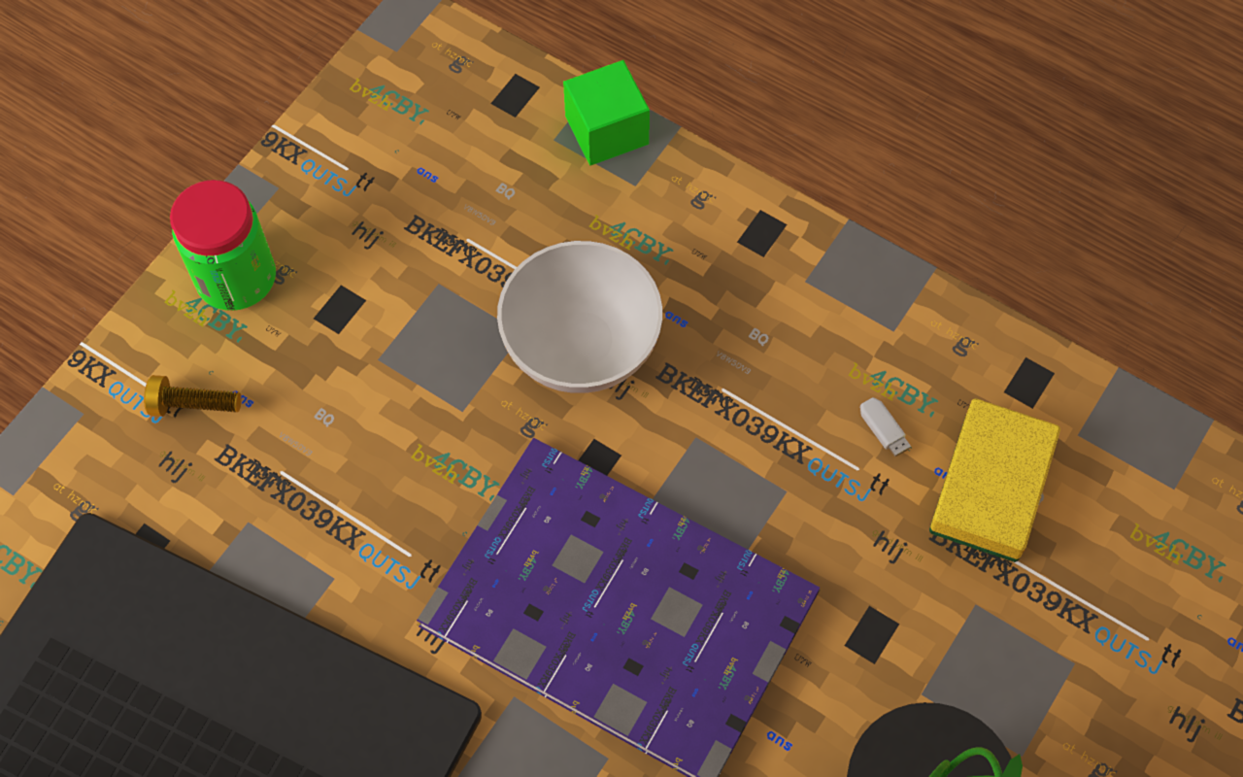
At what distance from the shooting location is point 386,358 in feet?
4.48

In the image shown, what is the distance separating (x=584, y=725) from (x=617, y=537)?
13.6cm

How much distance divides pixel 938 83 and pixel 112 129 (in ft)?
3.67

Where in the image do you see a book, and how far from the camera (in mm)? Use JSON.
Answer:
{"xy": [620, 610], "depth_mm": 1265}

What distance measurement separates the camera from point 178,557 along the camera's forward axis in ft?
4.22

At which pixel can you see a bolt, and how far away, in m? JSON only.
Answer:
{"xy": [185, 397], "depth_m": 1.330}

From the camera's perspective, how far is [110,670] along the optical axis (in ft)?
4.10

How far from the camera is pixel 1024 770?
48.44 inches

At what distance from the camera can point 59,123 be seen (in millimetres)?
2416

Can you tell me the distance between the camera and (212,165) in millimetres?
2387

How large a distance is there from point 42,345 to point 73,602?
3.543 feet

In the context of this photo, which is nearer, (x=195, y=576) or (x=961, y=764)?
(x=961, y=764)

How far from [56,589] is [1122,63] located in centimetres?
170.5

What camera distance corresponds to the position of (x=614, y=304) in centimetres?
137.6

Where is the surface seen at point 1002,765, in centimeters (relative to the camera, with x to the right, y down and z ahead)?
(24.1, 23.9, 113.4)

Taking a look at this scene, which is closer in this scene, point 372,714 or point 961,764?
point 961,764

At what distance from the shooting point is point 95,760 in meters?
1.22

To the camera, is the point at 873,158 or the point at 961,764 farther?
the point at 873,158

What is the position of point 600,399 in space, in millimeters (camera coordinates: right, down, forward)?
(-16, 8, 1351)
